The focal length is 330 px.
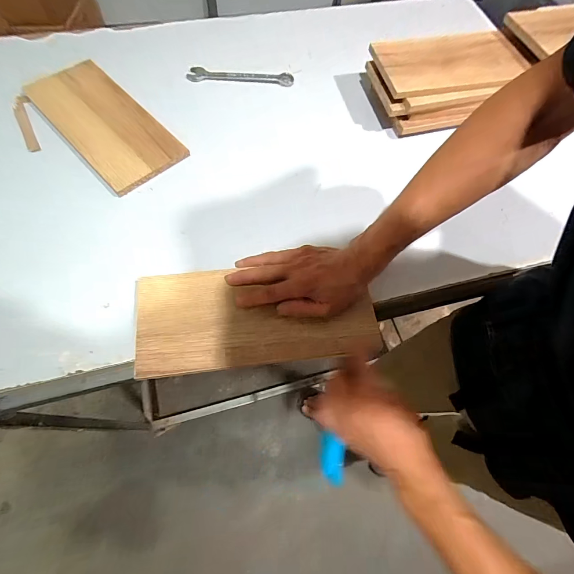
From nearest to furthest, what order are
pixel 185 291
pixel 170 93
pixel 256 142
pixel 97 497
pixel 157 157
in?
pixel 185 291
pixel 157 157
pixel 170 93
pixel 256 142
pixel 97 497

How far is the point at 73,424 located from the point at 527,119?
834mm

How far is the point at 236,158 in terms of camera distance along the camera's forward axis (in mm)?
777

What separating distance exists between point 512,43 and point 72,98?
80.1cm

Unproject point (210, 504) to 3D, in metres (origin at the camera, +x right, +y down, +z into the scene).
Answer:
(-0.257, 0.732, 1.112)

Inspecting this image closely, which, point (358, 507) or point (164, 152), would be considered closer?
point (164, 152)

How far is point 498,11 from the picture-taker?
78.2cm

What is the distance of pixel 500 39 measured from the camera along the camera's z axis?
615 millimetres

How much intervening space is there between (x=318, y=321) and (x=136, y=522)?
1106 mm

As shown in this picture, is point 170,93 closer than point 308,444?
Yes

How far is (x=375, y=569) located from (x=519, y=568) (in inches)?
40.42

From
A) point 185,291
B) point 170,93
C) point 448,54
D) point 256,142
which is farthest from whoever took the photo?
point 256,142

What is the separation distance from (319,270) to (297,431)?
975 millimetres

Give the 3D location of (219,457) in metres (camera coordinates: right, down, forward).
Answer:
(-0.237, 0.598, 1.159)

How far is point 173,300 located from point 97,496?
1073mm

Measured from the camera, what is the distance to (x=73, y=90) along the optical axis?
0.580m

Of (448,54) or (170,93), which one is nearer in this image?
(448,54)

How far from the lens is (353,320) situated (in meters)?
0.419

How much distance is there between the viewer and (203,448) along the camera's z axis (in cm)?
116.1

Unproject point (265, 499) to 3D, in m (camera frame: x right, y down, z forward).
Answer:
(-0.075, 0.731, 1.135)

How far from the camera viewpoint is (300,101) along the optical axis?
72.2cm

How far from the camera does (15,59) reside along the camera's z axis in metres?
0.694

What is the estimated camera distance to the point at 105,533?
1054mm
